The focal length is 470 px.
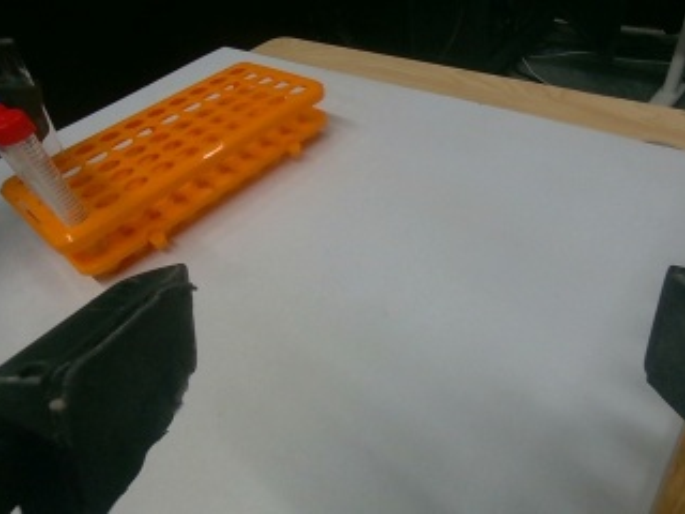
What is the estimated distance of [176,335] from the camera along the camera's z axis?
8.0 cm

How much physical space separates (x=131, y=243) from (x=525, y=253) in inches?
10.56

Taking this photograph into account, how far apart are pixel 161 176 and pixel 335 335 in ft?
0.572

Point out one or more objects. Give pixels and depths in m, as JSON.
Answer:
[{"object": "red-capped tube", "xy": [24, 161], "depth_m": 0.277}, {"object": "orange rack", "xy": [176, 150], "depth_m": 0.362}]

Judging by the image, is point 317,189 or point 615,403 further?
point 317,189

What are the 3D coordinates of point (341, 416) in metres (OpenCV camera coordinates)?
(0.000, 0.081, 0.235)

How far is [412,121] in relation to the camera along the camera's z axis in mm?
425

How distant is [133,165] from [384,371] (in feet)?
0.802

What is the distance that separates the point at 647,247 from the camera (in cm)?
27.4

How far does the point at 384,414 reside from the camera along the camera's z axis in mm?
231

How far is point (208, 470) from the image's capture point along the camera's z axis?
0.229m

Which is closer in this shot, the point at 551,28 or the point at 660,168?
the point at 660,168

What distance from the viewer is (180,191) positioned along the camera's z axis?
0.361m

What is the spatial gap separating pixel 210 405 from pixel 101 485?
7.92 inches

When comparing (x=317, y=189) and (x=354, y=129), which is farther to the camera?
(x=354, y=129)

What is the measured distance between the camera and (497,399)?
0.226 metres

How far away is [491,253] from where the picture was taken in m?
0.294

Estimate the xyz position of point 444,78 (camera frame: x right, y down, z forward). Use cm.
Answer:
(11.6, -20.3, 51.9)
